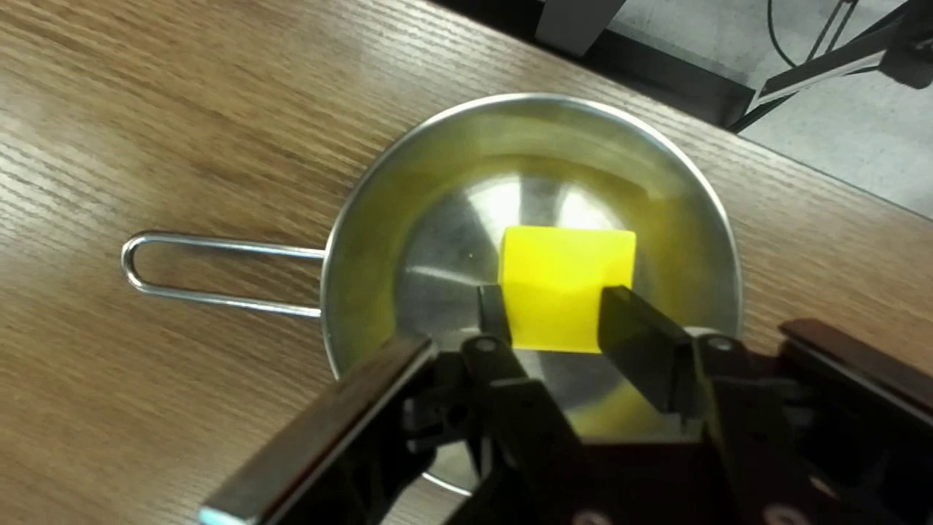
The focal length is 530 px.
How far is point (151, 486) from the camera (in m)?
0.212
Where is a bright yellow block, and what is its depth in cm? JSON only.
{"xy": [558, 261], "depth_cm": 16.9}
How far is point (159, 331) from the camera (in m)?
0.204
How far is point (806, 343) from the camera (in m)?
0.121
